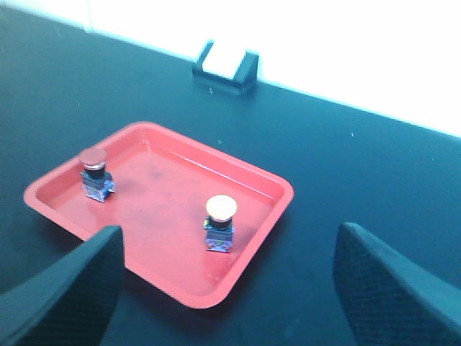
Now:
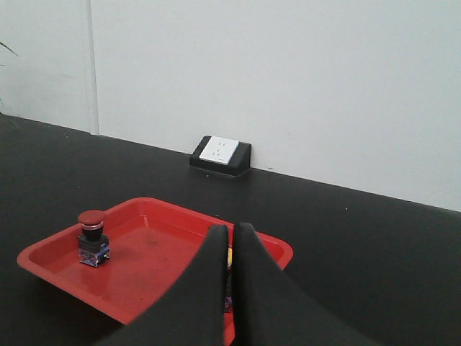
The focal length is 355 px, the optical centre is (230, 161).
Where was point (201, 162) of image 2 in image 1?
[204, 75]
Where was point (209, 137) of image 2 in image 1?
[211, 43]
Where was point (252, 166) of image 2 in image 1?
[258, 79]
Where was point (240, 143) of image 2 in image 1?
[246, 53]
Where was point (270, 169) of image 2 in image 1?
[277, 83]
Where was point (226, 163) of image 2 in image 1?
[231, 77]
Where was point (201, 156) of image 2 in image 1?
[204, 68]
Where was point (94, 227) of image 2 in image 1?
[96, 167]
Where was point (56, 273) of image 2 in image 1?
[64, 208]
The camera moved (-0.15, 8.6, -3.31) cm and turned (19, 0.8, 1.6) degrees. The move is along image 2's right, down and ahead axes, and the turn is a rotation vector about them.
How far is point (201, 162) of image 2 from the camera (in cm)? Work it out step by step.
Match in image 1: (204, 75)
Lens distortion: small
With the camera's turn undone = (204, 75) rotated by (-19, -0.8, -1.6) degrees = (199, 195)
Parallax in y = 195 − 162 = 33 px
Pixels from centre = 195 − 161 = 34 px
Depth = (focal length × move down − pixels from centre × move ahead) / parallax = (355 × 8.6 − 34 × (-3.31)) / 33 = (3053 − (-112.54)) / 33 = 3165.54 / 33 = 95.9 cm
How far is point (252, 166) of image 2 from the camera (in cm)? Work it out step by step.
Match in image 1: (258, 79)
Lens distortion: small
With the camera's turn undone = (258, 79) rotated by (-19, -0.8, -1.6) degrees = (252, 198)
Parallax in y = 198 − 166 = 32 px
Pixels from centre = 198 − 161 = 37 px
Depth = (focal length × move down − pixels from centre × move ahead) / parallax = (355 × 8.6 − 37 × (-3.31)) / 32 = (3053 − (-122.47)) / 32 = 3175.47 / 32 = 99.2 cm
